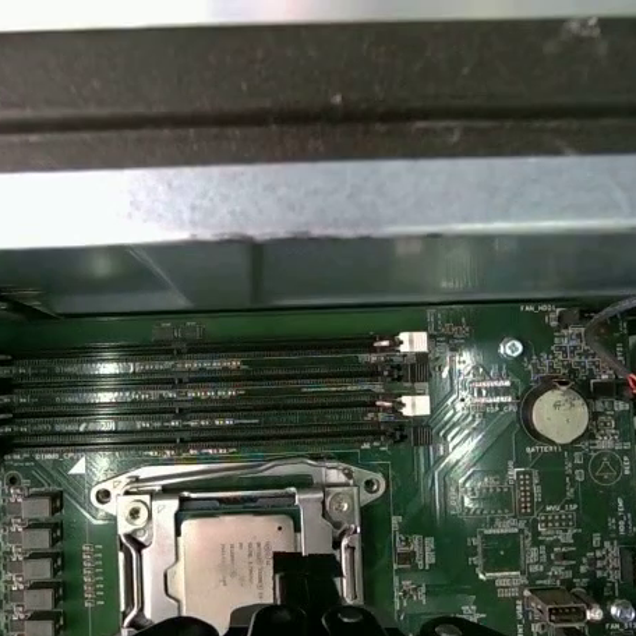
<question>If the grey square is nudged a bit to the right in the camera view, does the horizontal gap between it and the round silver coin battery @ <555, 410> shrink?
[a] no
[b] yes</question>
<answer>b</answer>
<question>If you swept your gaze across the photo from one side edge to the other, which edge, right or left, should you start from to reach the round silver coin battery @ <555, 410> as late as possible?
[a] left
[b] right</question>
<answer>a</answer>
